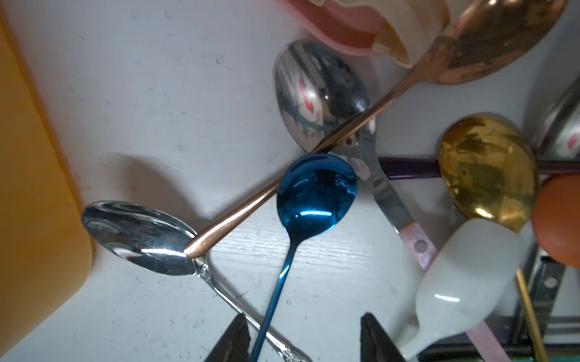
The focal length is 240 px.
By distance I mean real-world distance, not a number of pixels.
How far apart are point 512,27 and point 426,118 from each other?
4.1 centimetres

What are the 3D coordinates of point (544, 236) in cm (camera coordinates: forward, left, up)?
(11.5, -12.7, -2.6)

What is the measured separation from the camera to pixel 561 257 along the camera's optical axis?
4.51 inches

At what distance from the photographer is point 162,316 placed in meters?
0.171

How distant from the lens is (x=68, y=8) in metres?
0.125

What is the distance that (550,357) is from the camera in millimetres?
131

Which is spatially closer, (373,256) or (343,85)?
(343,85)

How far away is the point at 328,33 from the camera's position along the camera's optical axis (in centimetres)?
10.7

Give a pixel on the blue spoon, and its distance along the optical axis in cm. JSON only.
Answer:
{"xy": [316, 194], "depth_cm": 10.8}

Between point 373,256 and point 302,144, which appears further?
point 373,256

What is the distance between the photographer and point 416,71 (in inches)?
4.14

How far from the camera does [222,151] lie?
135mm

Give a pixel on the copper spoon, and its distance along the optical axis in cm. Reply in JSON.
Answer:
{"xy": [508, 26], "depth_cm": 8.8}

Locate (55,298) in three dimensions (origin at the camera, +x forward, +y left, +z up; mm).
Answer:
(149, 140, -66)

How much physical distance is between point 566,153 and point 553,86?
0.096 ft

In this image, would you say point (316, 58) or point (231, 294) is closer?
point (316, 58)

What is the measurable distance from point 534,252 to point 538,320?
0.037 metres

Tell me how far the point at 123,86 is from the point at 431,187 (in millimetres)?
170

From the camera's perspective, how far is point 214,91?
0.127m
